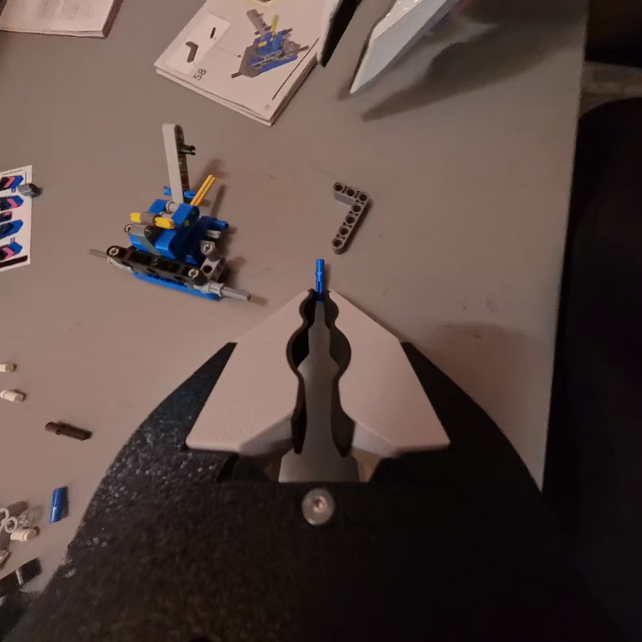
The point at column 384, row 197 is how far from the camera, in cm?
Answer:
16.5 centimetres
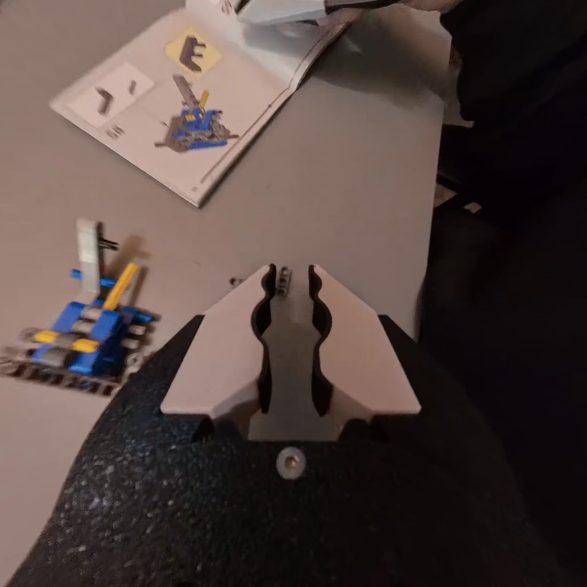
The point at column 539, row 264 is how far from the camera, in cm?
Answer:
18.8 centimetres
